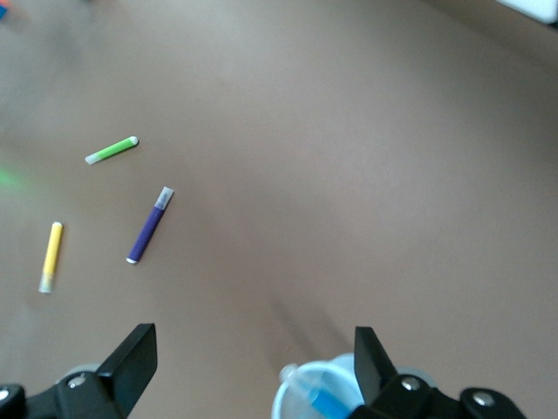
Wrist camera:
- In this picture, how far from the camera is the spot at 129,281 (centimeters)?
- 53.0 centimeters
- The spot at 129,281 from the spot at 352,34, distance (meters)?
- 0.493 meters
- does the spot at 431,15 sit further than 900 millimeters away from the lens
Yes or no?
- no
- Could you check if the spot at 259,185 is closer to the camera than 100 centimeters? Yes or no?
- yes
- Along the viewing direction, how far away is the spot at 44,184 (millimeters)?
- 723 millimeters
